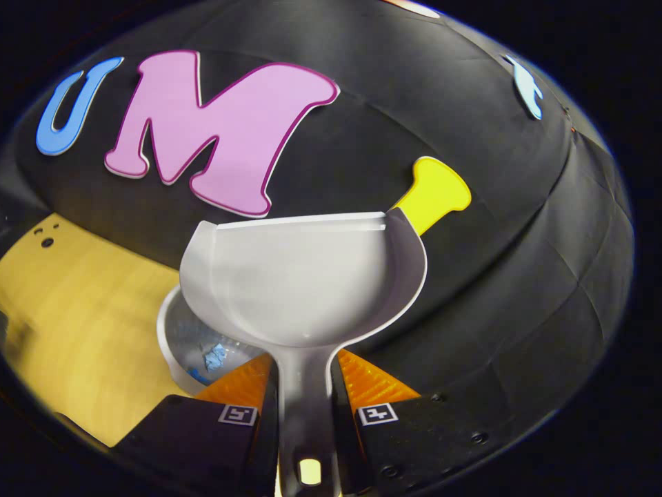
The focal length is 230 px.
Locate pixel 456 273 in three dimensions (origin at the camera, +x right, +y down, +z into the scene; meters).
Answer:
(0.328, 0.070, 0.505)

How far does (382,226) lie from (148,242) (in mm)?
510

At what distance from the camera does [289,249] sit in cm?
19.6

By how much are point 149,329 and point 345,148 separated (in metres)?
0.546

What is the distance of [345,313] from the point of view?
16.9 cm

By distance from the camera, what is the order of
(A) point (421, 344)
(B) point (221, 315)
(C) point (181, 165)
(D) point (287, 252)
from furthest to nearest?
(A) point (421, 344) → (C) point (181, 165) → (D) point (287, 252) → (B) point (221, 315)

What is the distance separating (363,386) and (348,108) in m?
0.340

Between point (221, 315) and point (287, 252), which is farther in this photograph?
point (287, 252)

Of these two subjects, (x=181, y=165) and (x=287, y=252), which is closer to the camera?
(x=287, y=252)

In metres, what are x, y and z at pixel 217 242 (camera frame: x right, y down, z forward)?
(-0.113, -0.007, 0.199)

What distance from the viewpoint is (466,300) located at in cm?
53.6

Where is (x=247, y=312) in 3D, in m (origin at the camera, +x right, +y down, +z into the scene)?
(-0.070, 0.062, 0.170)

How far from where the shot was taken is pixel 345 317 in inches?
6.58

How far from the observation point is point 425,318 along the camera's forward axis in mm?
609

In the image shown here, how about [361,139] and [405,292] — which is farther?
[361,139]

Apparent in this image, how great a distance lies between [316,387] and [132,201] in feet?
1.579

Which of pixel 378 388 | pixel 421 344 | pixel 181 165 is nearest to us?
pixel 378 388

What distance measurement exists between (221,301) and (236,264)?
4.3cm

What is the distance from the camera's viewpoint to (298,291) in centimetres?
17.9

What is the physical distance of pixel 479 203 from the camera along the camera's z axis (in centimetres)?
37.0

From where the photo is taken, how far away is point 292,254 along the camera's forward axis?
194 mm

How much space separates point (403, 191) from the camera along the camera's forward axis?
35.1cm
